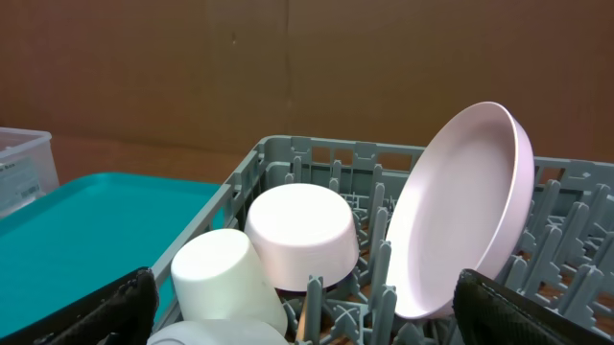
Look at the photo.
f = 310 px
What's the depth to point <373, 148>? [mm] 443 mm
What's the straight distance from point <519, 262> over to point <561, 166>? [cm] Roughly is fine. 24 cm
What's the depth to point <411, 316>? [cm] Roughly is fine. 22 cm
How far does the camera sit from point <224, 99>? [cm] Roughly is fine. 63 cm
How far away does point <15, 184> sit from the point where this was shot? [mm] 412 mm
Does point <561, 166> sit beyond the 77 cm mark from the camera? No
